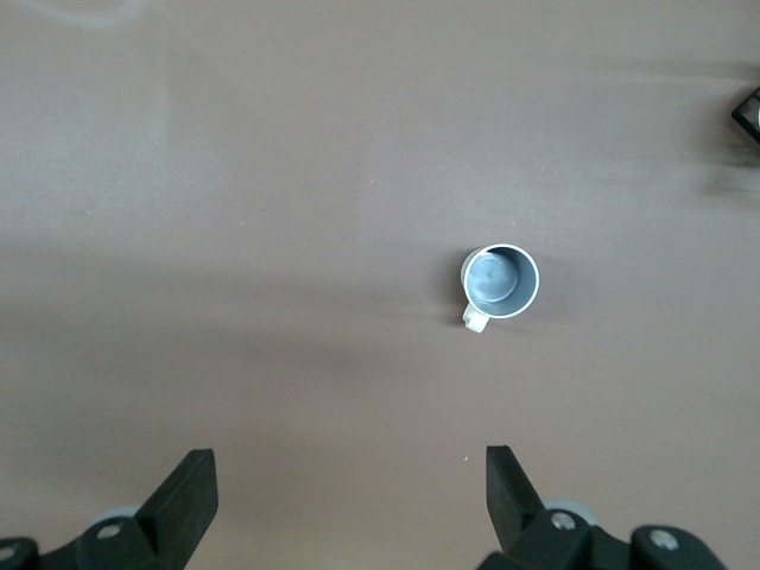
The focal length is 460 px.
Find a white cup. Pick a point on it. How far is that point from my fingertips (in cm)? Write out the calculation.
Where the fingertips would meet: at (352, 454), depth ≈ 16.4 cm
White cup: at (500, 273), depth ≈ 58.6 cm
Forward = object depth − fingertip depth = 58.6 − 16.4 = 42.2 cm
Right of the fingertips ≈ 16.1 cm
Down from the fingertips ≈ -7.7 cm
Total distance = √(forward² + right² + down²) = √(42.2² + 16.1² + (-7.7)²) = 45.8 cm
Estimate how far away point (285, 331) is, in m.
0.637
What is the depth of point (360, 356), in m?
0.630
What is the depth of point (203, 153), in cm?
62.3
